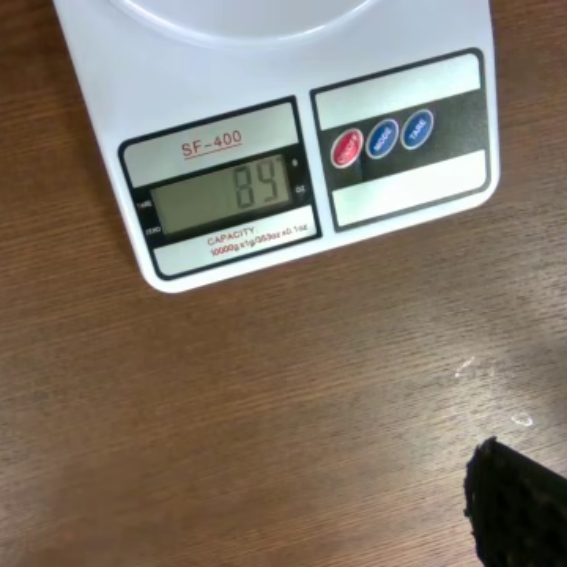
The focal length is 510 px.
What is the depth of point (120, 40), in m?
0.174
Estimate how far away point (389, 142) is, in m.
0.198
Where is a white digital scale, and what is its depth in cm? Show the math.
Location: (293, 115)
Edge pixels: (100, 146), (498, 146)
Apparent span = 498 − 100 = 398 px
Real span ≈ 15.6 cm
Distance from the camera = focal length × real span ÷ apparent span = 510 × 15.6 ÷ 398 = 20.0 cm
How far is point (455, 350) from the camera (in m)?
0.241
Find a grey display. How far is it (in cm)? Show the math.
Location: (238, 189)
Edge pixels: (157, 211), (287, 177)
Apparent span = √((287 − 157)² + (211 − 177)²) = 134 px
Real span ≈ 5.1 cm
Distance from the camera = focal length × real span ÷ apparent span = 510 × 5.1 ÷ 134 = 19.4 cm
